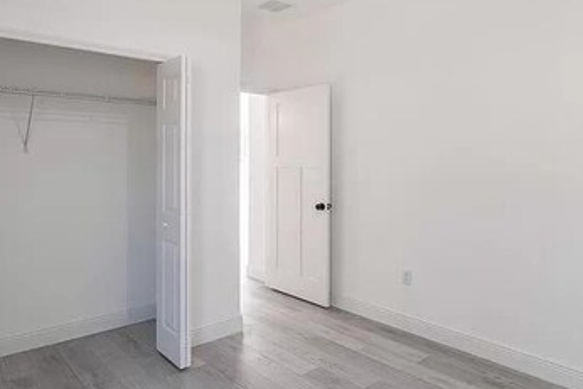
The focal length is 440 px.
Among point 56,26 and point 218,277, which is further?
point 218,277

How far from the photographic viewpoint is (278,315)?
417 centimetres

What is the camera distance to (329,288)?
14.3 ft

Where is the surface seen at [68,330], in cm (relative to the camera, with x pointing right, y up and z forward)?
(-176, -106, 347)

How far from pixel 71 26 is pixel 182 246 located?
63.3 inches

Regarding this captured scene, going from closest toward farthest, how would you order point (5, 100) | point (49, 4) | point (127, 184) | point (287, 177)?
point (49, 4)
point (5, 100)
point (127, 184)
point (287, 177)

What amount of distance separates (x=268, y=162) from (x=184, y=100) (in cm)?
208

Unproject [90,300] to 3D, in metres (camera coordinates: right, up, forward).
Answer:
(-1.65, -0.85, 3.59)

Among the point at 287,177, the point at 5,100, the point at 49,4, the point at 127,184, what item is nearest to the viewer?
the point at 49,4

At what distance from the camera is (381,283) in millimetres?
4017

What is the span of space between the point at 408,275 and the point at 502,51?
1.88 meters

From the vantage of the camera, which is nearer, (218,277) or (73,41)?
(73,41)

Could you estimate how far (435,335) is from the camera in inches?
143

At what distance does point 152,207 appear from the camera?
389 cm

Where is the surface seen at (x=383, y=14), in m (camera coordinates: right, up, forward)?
(0.80, 1.60, 3.83)

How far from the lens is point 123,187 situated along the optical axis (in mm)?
3700

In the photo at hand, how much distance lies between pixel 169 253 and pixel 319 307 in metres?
1.82

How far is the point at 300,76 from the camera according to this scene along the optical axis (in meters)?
4.59

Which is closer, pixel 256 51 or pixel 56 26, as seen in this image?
pixel 56 26

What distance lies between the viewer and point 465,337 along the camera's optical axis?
3470mm

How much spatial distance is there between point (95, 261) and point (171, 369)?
1140 mm

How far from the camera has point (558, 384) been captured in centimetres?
302

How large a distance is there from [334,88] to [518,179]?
187 cm
